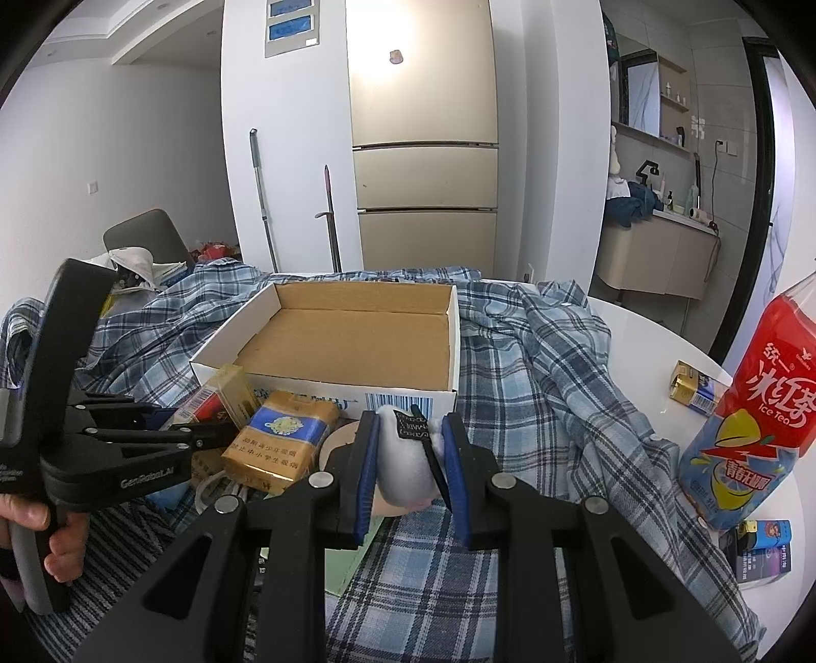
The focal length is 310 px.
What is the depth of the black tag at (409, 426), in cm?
11.6
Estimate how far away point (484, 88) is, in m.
0.794
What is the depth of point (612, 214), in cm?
104.9
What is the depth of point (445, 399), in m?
0.217
